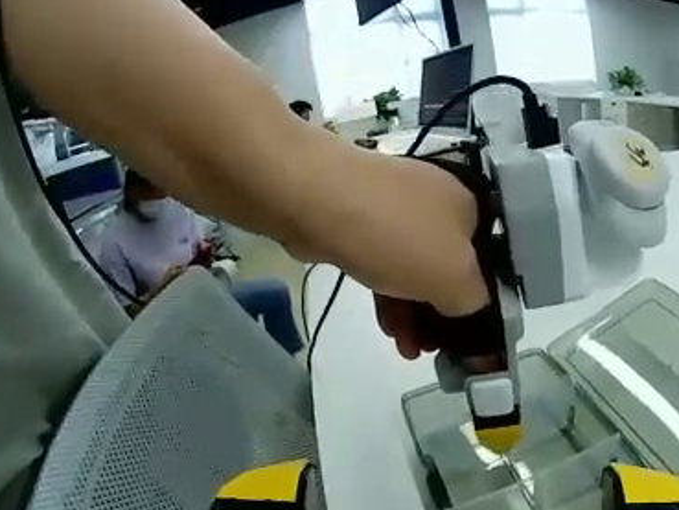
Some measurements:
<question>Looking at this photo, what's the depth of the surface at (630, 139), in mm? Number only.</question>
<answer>117</answer>
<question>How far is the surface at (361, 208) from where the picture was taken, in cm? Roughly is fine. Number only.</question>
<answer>14</answer>
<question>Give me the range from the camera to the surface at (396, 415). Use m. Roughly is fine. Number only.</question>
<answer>0.31</answer>
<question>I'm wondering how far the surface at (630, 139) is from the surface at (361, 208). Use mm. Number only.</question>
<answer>110</answer>
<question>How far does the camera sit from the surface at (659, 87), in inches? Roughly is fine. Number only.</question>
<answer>140</answer>
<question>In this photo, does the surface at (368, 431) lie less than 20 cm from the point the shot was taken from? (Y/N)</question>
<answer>N.</answer>
